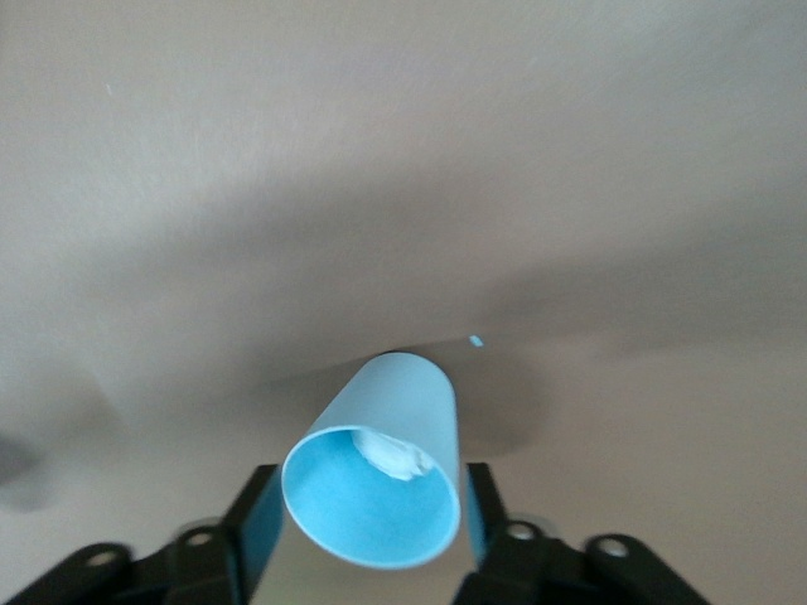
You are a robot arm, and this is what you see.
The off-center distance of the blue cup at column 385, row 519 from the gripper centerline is 2 mm right.
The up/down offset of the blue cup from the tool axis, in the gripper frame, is 36 mm down.
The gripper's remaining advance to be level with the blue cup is 38 mm.
